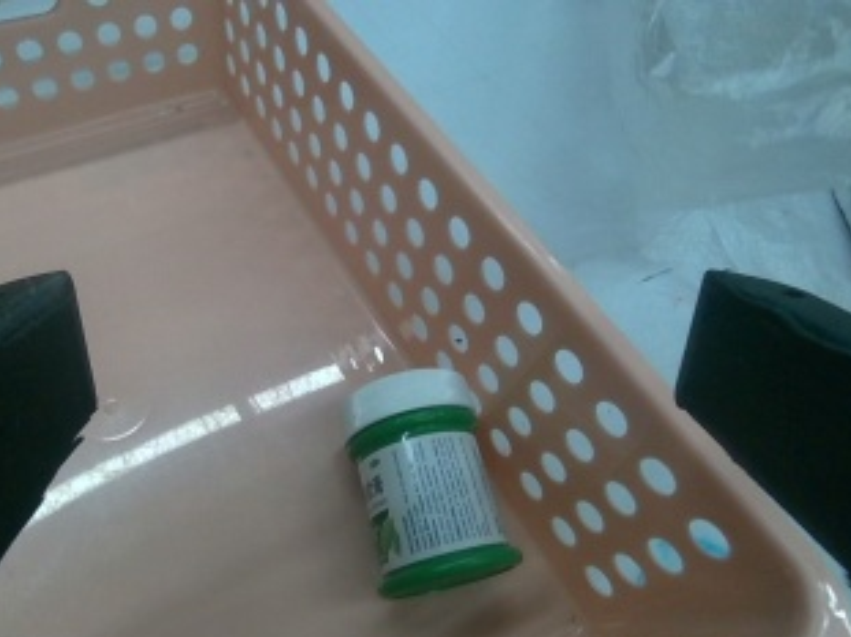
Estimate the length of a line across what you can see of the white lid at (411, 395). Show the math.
Physical span: about 3.4 cm
Endpoints: (348, 409), (466, 384)
Span in the image = sqrt((466 - 348)^2 + (409 - 384)^2) = 121 px
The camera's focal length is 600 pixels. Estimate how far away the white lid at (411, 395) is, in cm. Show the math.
Distance from the camera = focal length * physical span / span in the image = 600 * 3.4 / 121 = 16.9 cm
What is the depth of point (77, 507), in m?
0.175
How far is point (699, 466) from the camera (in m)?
0.117
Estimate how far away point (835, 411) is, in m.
0.063
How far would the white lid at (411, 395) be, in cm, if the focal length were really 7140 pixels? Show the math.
Distance from the camera = focal length * physical span / span in the image = 7140 * 3.4 / 121 = 200.6 cm
